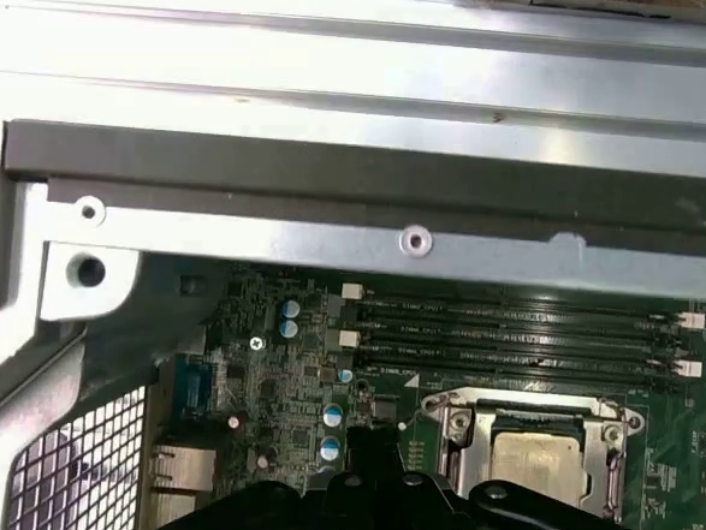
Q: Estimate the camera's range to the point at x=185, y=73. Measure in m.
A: 0.244 m
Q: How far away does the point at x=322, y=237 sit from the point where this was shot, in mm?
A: 72 mm
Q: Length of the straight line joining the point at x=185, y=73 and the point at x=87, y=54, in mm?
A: 52 mm
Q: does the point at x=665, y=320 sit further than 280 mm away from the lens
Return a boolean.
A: False
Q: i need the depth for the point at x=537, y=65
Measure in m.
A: 0.249 m
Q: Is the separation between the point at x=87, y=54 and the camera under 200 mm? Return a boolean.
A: False
